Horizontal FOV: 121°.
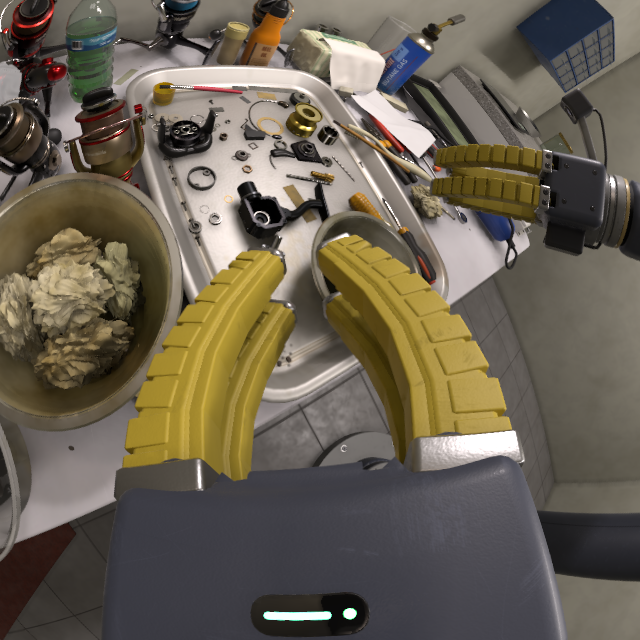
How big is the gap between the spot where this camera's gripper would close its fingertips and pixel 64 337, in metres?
0.168

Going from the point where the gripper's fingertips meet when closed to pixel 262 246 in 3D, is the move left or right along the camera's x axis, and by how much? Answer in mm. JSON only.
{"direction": "left", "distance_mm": 47}

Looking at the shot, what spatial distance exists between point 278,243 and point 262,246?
16 mm

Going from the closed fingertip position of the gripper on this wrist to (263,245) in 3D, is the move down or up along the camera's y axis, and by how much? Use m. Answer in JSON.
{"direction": "up", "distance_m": 0.055}

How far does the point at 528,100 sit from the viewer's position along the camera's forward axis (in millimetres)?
995

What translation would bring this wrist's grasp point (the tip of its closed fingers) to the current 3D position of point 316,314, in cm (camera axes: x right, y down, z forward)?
(0.3, 1.1, 15.8)

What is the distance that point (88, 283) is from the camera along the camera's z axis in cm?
15.7

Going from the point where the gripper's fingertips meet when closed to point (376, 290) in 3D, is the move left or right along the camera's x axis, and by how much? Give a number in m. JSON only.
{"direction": "right", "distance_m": 0.026}

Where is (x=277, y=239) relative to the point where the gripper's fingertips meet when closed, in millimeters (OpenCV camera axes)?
(-33, -60, 133)

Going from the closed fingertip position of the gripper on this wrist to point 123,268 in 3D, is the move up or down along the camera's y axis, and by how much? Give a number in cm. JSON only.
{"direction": "up", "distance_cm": 2.1}

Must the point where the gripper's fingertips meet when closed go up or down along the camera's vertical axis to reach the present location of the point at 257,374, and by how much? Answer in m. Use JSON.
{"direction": "down", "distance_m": 0.039}

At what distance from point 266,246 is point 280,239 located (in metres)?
0.018

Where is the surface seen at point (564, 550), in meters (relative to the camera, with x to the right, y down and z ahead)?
(0.495, 0.466, 0.339)

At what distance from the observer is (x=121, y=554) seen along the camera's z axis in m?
0.038

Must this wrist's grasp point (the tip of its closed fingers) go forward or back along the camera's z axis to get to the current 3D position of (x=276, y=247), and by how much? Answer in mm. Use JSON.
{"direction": "forward", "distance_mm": 136}

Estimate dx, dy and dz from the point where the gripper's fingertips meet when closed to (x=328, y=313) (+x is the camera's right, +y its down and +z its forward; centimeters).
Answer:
(1.1, 1.4, 0.2)

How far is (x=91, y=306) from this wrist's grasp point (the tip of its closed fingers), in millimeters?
140

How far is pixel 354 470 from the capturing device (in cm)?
5.6

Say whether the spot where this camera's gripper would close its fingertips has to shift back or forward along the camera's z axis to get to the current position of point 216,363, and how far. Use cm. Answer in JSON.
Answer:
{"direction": "back", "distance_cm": 5.9}
